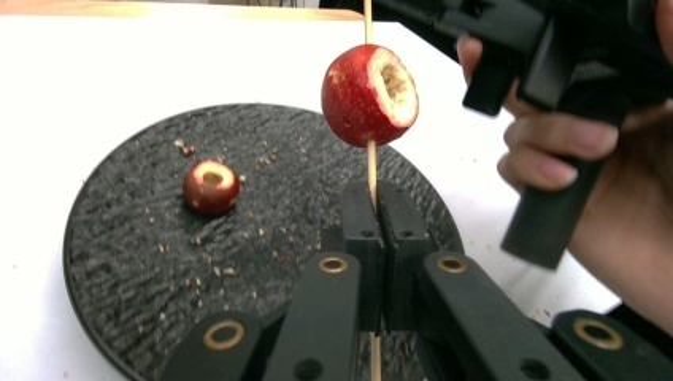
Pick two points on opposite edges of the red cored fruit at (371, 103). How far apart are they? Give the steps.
True size ≈ 2.5 cm
Edge pixels: (346, 52), (390, 140)
Size in the image = √((390 - 346)² + (140 - 52)²) = 98 px
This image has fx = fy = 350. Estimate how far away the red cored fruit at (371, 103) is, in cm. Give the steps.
Distance from the camera = focal length · true size / size in the image = 350 · 2.5 / 98 = 8.9 cm
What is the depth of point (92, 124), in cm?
23.0
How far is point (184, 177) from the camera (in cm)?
20.1
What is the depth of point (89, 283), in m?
0.14
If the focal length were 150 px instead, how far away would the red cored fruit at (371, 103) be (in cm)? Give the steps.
Distance from the camera = focal length · true size / size in the image = 150 · 2.5 / 98 = 3.8 cm
